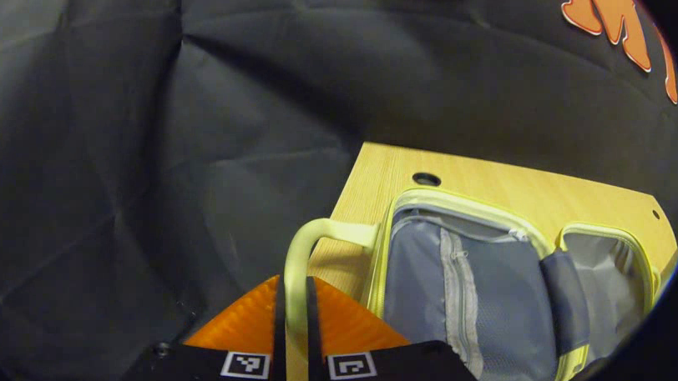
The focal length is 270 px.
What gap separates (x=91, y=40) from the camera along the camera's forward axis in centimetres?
23.6

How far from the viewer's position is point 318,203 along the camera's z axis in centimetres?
62.6

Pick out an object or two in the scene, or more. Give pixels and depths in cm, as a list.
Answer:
- suitcase [472, 283]: 24.3 cm

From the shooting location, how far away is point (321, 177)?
623 mm

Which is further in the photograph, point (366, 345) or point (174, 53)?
point (174, 53)

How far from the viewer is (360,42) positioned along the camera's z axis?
0.464m

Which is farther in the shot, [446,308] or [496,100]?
[496,100]

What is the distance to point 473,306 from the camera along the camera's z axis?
0.220 metres

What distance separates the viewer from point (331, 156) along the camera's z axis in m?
0.622

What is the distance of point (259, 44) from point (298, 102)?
0.178 metres

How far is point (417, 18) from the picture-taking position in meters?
0.402

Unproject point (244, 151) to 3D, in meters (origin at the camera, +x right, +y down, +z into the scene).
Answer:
(-0.215, -0.101, 0.574)

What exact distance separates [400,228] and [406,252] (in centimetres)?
3.1

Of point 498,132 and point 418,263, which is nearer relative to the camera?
point 418,263

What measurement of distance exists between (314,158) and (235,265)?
0.362 metres

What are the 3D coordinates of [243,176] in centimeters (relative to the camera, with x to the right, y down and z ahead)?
(-21.9, -3.6, 58.5)

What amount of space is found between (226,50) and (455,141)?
1.871 feet

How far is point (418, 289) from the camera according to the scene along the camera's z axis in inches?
9.38
